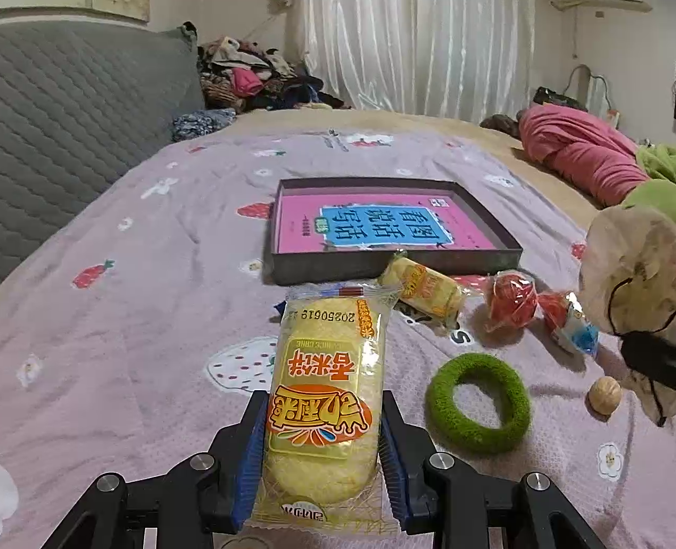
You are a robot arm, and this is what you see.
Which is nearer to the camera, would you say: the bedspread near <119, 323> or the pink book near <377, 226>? The bedspread
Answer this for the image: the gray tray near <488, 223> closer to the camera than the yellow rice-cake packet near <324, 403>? No
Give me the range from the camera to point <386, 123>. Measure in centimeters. 121.9 cm
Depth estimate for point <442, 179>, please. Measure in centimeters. 60.6 cm
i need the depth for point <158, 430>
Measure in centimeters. 18.0 cm
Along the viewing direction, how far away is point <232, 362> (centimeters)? 23.9 cm
